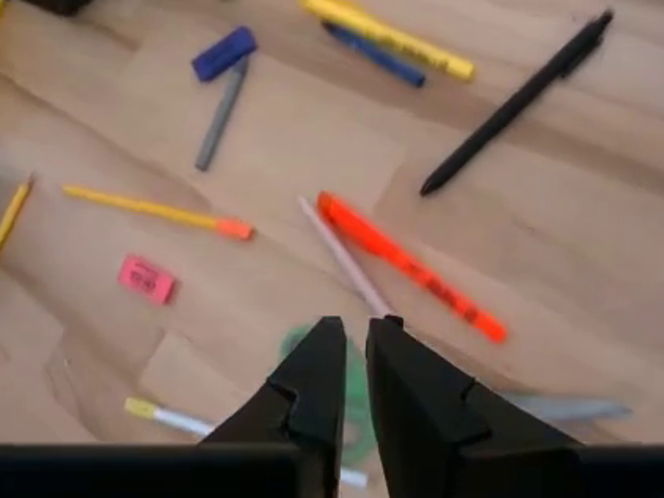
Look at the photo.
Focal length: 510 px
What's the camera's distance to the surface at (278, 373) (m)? 0.077 meters
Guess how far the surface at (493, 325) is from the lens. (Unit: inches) 11.0 inches
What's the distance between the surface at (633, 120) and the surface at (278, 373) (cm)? 28.3 centimeters
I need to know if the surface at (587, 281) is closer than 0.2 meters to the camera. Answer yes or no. no
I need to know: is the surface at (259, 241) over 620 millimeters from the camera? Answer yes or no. no
